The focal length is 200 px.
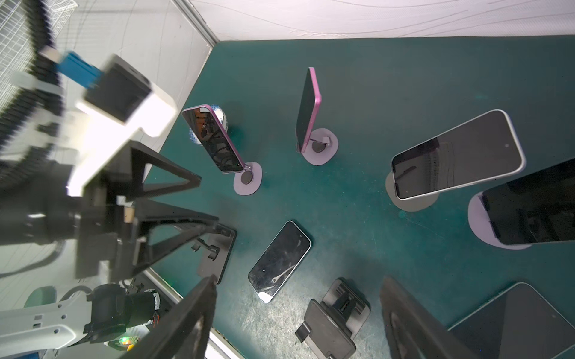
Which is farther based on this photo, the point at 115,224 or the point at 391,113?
the point at 391,113

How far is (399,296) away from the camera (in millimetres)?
83

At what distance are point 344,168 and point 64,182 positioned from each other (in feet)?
1.310

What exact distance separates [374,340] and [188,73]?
0.879m

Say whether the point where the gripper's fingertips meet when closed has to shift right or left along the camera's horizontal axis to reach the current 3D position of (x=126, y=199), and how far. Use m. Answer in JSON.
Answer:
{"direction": "left", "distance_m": 0.145}

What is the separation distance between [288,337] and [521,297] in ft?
1.166

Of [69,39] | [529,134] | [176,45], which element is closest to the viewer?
[529,134]

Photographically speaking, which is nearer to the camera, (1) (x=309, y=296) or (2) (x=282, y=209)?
(1) (x=309, y=296)

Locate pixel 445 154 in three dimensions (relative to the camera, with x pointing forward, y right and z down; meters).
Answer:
(0.271, 0.202, -0.025)

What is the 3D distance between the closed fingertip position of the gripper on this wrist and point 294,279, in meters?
0.335

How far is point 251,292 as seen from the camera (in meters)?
0.421

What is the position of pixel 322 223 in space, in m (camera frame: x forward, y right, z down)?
(0.414, 0.058, 0.093)

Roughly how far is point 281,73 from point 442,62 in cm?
40.0

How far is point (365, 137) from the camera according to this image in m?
0.441

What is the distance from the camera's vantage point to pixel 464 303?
29.9 centimetres

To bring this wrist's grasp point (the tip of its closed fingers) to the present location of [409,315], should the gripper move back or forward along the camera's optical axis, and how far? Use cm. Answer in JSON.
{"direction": "back", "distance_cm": 2.0}

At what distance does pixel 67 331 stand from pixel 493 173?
65.2cm

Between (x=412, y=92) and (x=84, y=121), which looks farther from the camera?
(x=412, y=92)

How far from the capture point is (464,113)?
1.262 feet

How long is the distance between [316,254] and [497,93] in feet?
1.448

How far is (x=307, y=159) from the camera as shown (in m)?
0.473

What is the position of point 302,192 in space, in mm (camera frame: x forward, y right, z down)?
(451, 19, 37)

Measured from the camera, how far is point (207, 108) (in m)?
0.364

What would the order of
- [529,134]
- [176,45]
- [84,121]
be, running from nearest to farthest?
1. [84,121]
2. [529,134]
3. [176,45]

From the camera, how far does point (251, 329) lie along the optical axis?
396 millimetres

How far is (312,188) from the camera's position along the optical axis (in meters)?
0.446

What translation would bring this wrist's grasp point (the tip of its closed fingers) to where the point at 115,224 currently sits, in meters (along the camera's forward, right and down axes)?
(0.064, -0.142, -0.014)
